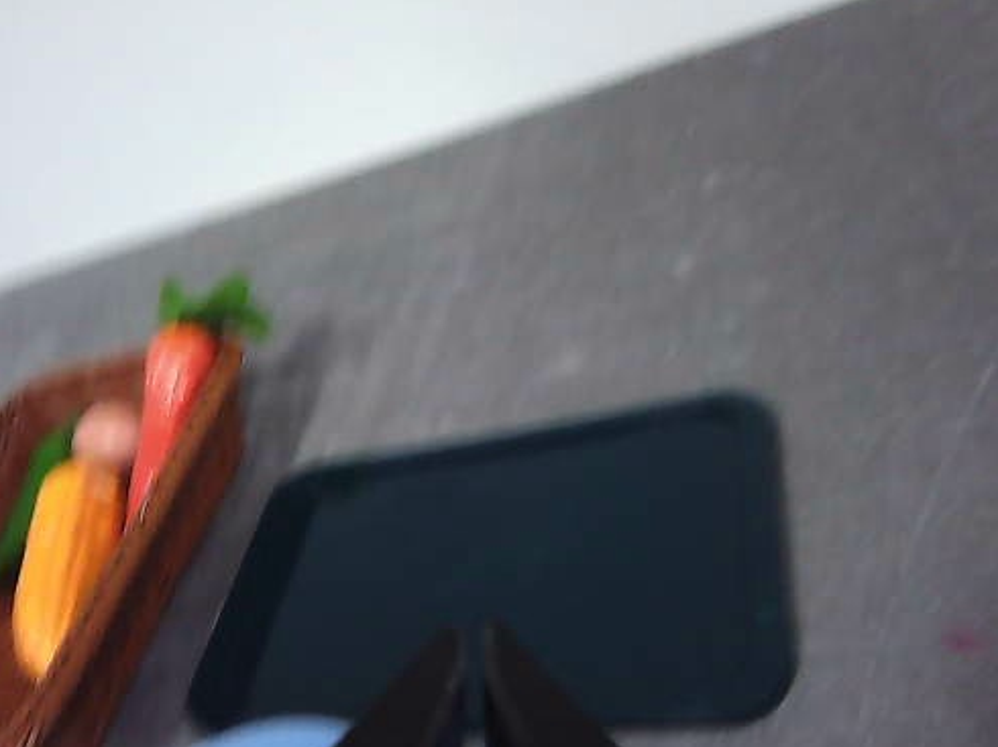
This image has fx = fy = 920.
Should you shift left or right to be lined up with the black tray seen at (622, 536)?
Right.
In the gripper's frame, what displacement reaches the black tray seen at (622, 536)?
Right 6.5 cm; down 11.0 cm; forward 24.2 cm.
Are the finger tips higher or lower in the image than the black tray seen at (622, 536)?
Lower.
